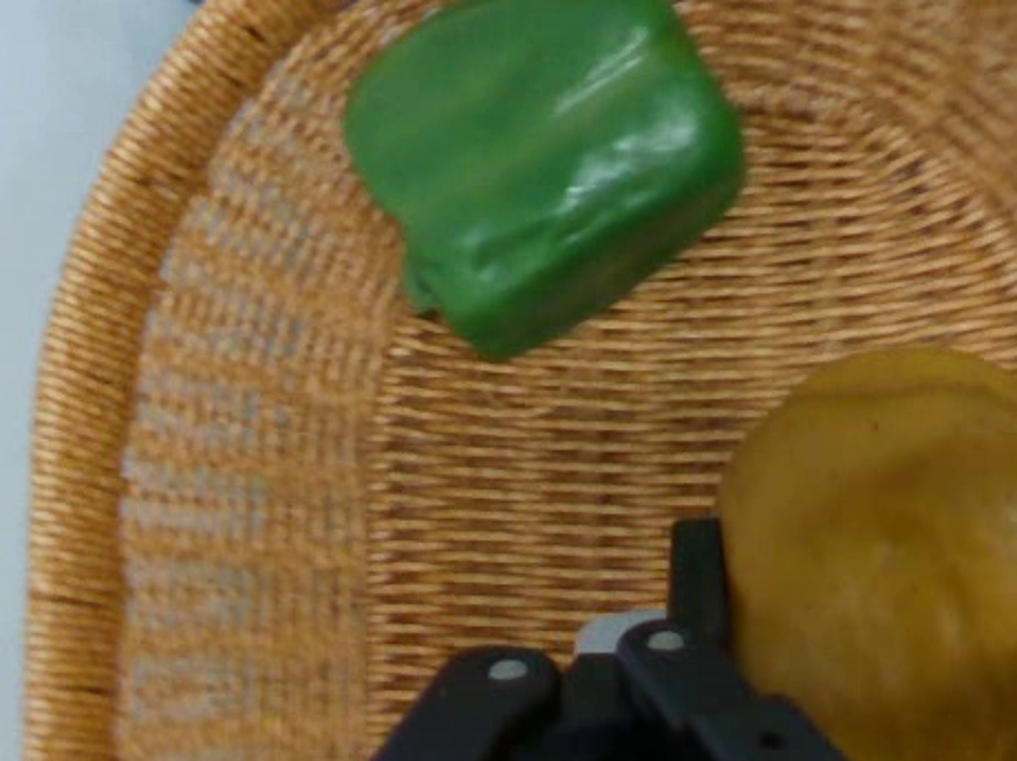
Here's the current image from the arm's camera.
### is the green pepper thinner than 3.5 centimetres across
No

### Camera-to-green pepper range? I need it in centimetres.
27.4

